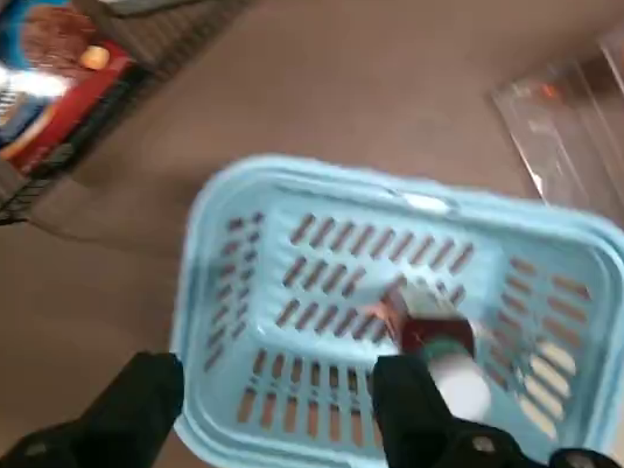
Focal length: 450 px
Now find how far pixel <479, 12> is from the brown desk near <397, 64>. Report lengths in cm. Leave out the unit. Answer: 9.9
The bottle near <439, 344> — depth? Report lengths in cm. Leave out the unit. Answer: 34.1
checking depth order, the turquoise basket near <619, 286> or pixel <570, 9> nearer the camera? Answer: turquoise basket near <619, 286>
